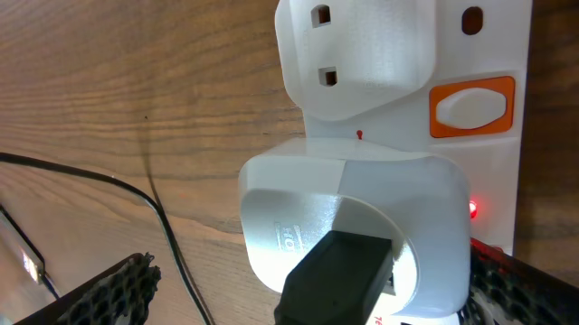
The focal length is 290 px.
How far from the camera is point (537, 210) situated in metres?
0.10

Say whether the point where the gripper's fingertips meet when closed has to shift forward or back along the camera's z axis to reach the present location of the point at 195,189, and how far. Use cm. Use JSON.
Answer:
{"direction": "forward", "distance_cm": 10.0}

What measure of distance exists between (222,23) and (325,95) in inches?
3.07

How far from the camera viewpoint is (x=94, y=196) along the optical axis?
0.897ft

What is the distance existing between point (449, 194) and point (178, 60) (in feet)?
0.50

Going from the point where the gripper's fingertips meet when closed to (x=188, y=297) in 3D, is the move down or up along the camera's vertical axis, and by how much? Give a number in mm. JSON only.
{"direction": "down", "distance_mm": 81}

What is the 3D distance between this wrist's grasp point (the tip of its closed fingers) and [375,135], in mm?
52

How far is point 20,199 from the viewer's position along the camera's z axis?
38.6 centimetres

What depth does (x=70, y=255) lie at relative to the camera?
36.4cm

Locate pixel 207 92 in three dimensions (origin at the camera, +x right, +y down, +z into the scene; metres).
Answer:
(-0.044, -0.038, 0.162)

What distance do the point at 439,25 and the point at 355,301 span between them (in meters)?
0.07

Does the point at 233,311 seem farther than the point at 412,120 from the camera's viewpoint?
Yes

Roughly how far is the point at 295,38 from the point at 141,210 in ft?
0.67

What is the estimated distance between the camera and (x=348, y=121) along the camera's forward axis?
0.323 ft

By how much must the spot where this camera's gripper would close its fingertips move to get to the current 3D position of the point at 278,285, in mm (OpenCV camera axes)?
(-3, 6, 2)

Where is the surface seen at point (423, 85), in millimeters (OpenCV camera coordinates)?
(39, -22, 83)

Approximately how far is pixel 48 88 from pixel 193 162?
170 mm

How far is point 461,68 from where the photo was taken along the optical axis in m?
0.08

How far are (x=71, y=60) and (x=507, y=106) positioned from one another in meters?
0.27

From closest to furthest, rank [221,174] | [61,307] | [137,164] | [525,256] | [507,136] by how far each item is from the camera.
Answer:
1. [61,307]
2. [507,136]
3. [525,256]
4. [221,174]
5. [137,164]

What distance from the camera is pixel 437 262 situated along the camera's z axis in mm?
69

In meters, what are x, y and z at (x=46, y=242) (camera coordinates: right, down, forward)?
(-0.324, 0.110, 0.392)

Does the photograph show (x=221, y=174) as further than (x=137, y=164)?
No

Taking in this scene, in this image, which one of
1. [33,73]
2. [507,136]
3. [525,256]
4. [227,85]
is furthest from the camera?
[33,73]

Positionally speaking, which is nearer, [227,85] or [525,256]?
[525,256]

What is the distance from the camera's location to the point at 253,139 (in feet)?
0.52

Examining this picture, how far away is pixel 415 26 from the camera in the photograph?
7.7 centimetres
